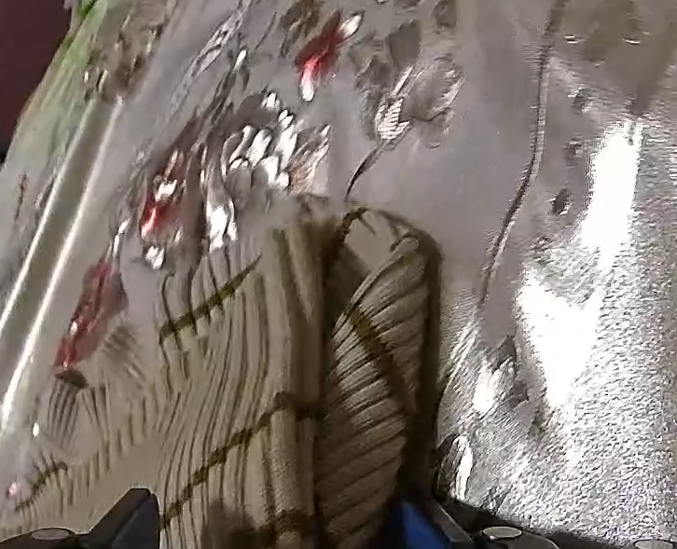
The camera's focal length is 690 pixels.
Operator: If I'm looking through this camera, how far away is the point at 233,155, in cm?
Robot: 29.9 cm from the camera.
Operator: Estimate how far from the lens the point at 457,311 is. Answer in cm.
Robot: It's 15.7 cm away.
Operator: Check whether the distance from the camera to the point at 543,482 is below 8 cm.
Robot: No.
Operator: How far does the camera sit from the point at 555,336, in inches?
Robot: Roughly 5.1 in.
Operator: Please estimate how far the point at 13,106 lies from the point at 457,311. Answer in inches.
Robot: Roughly 90.0 in in a straight line.
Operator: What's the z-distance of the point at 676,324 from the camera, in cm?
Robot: It's 10.8 cm away.
